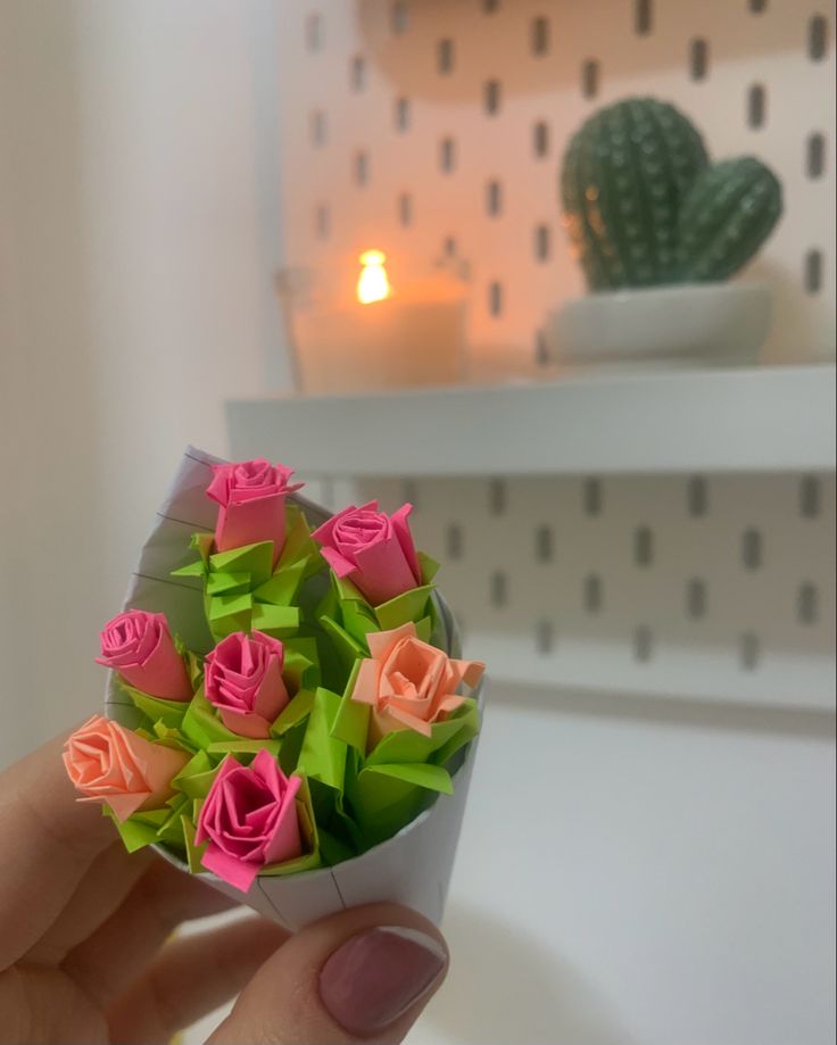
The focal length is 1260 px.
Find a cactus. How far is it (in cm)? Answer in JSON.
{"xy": [661, 200], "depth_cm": 44.6}
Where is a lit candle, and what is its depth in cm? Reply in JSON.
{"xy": [382, 334], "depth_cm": 47.7}
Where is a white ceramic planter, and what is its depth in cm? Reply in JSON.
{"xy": [663, 326], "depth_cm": 44.5}
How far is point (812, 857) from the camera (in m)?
0.493
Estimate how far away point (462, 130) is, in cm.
51.1
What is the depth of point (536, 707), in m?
0.537
